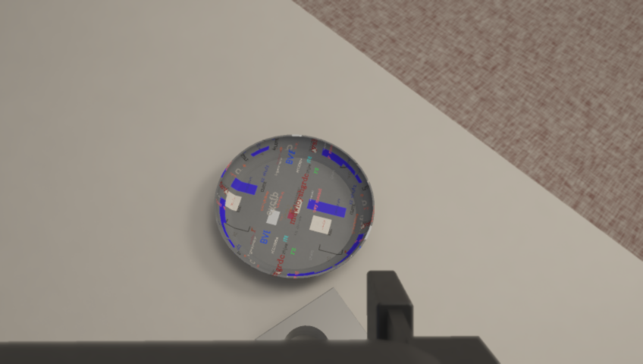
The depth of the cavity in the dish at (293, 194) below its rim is 1.1 cm.
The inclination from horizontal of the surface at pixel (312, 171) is 0 deg.
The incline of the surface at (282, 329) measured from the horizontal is 0 deg.
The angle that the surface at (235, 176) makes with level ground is 48 deg.
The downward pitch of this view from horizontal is 61 deg.
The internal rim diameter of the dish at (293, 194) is 8.5 cm.
